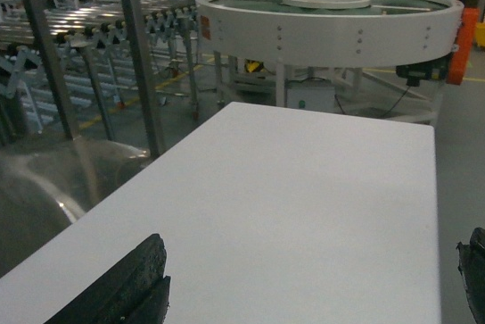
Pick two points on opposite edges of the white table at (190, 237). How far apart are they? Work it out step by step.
Physical size ~ 51.9 cm
Edges: (55, 237), (438, 237)
Size in the image = 438 - 55 = 383 px
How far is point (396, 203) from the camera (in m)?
0.56
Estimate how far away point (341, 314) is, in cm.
38.4
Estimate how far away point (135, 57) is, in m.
1.07
